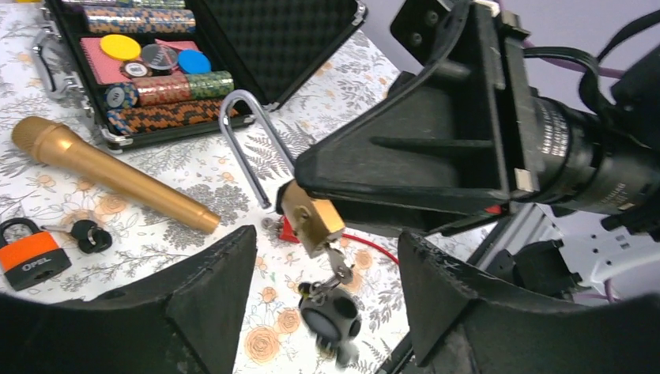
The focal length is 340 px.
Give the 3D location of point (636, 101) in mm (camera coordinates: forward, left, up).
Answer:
(160, -145, 40)

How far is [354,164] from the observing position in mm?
127

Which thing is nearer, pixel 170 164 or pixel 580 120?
pixel 580 120

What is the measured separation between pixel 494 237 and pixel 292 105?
0.46m

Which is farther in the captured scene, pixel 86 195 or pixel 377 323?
pixel 377 323

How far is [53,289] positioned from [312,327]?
27.1cm

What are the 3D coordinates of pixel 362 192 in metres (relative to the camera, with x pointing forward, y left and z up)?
(0.124, -0.012, -0.002)

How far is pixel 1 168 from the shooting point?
366mm

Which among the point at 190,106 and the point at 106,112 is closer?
the point at 106,112

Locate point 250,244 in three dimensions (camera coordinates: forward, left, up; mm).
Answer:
(139, 32, -24)

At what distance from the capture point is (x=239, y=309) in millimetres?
122

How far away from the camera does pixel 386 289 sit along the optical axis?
0.49 m

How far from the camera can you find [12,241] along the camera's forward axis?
33.4cm

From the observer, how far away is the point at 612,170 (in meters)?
0.17

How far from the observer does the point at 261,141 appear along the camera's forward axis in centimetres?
53.8

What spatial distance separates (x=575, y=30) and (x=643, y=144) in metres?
0.58

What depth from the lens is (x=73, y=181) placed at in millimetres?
388

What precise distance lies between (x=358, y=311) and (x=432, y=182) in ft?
1.14

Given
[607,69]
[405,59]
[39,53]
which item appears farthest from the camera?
[405,59]

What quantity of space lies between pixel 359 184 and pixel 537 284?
1.498 feet

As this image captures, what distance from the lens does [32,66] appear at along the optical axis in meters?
0.45

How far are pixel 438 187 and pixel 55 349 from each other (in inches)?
4.47

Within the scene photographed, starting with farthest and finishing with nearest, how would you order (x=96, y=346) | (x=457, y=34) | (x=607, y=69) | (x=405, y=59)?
(x=405, y=59) > (x=607, y=69) > (x=457, y=34) > (x=96, y=346)
